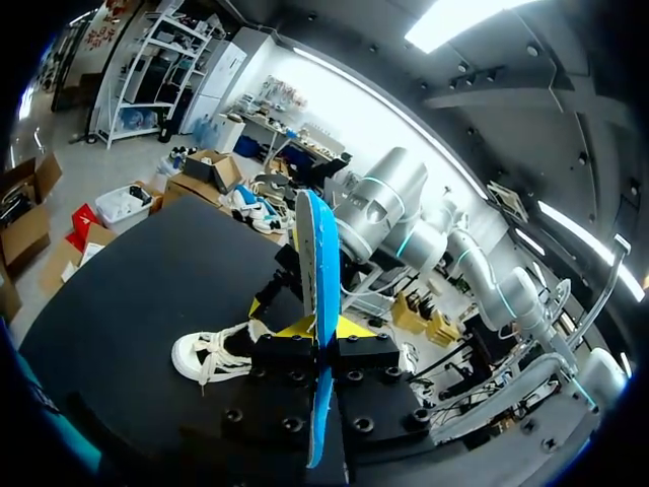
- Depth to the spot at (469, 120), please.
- 333 cm.
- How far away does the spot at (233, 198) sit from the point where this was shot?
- 128 cm.
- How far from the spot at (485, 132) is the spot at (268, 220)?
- 469 cm.
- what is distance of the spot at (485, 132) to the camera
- 319 cm.
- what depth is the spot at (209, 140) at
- 292 cm.
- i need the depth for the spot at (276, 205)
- 137 cm.
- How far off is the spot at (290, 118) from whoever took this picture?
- 419 cm.
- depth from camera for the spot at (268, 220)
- 123 cm.
